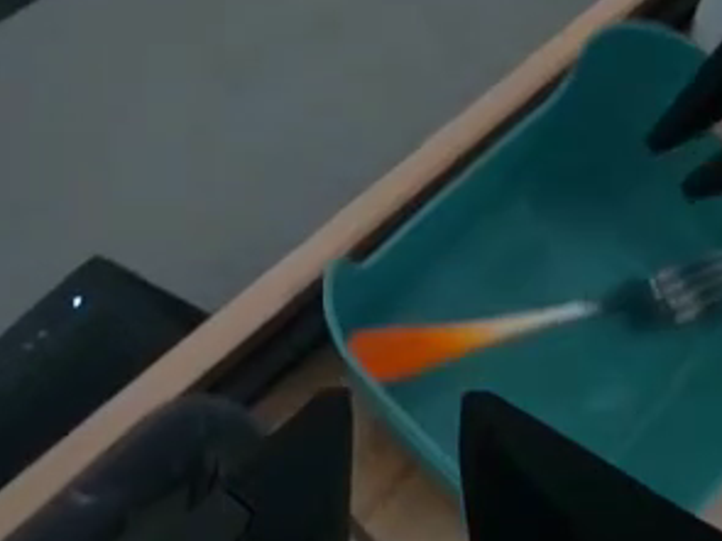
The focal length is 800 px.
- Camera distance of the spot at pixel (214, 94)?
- 140.9 cm
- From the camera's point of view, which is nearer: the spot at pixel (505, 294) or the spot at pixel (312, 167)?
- the spot at pixel (505, 294)
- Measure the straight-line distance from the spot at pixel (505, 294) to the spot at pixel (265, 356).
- 11.2 cm
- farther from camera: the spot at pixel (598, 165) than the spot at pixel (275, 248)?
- no
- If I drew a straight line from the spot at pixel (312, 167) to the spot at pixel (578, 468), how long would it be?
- 130.1 cm
